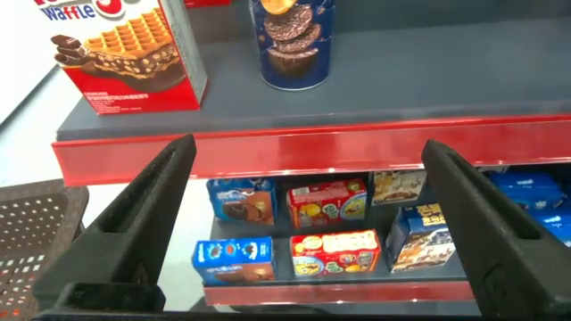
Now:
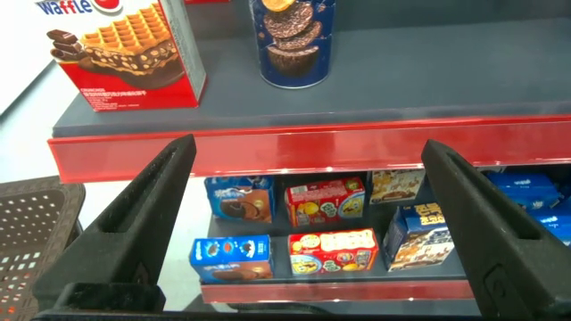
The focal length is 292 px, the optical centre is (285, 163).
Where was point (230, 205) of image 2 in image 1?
[232, 207]
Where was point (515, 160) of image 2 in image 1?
[518, 160]
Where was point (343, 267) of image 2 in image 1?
[345, 269]
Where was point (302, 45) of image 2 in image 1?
[302, 47]
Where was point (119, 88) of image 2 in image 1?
[122, 92]
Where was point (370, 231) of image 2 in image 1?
[372, 232]
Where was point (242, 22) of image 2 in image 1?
[242, 25]
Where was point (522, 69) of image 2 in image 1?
[522, 69]
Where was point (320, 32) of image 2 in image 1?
[320, 34]
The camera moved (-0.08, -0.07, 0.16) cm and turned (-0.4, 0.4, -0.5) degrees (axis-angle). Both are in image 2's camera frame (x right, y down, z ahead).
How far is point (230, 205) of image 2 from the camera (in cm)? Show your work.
In image 1: (232, 207)
Lens distortion: small
Corrected for the turn = (232, 207) rotated by (0.4, -0.4, 0.5) degrees = (230, 205)
Disparity in x = 230 - 230 = 0 px, too small to triangulate
Estimated depth ≈ 59.3 cm
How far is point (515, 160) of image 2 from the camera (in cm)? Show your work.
In image 1: (518, 160)
Lens distortion: small
Corrected for the turn = (518, 160) rotated by (0.4, -0.4, 0.5) degrees = (515, 160)
Disparity in x = 515 - 515 = 0 px, too small to triangulate
Estimated depth ≈ 24.0 cm
